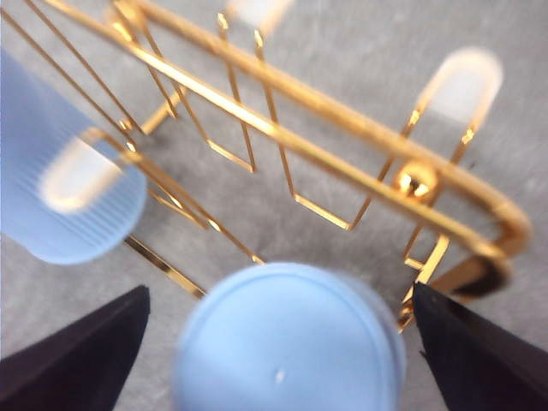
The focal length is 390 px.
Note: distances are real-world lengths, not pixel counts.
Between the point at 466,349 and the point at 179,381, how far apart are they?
7.1cm

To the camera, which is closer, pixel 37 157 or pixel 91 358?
pixel 91 358

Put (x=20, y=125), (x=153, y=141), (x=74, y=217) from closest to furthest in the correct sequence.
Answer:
(x=20, y=125) < (x=74, y=217) < (x=153, y=141)

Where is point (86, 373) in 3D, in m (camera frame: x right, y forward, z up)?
(-0.044, 0.087, -0.038)

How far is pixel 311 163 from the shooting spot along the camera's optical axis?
0.28 metres

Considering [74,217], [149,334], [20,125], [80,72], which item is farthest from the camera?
[80,72]

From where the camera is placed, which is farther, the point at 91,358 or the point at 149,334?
the point at 149,334

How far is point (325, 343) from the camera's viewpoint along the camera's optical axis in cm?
9.6

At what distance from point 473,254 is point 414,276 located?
5.87 inches

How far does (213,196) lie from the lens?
0.28 metres

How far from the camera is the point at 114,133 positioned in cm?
30.9

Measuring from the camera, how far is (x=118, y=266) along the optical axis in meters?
0.27

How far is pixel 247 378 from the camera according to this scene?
9.6 centimetres

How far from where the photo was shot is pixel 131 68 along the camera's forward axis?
0.33m

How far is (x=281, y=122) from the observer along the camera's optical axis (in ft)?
0.97

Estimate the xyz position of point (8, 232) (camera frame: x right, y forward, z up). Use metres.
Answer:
(-0.142, 0.202, -0.015)

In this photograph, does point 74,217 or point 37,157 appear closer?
point 37,157

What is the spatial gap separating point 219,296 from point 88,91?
292 millimetres

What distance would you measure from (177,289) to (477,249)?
8.07 inches

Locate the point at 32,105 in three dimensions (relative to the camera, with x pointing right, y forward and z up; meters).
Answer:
(-0.108, 0.169, 0.043)

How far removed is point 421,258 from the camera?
0.807 ft

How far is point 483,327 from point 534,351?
0.041 ft
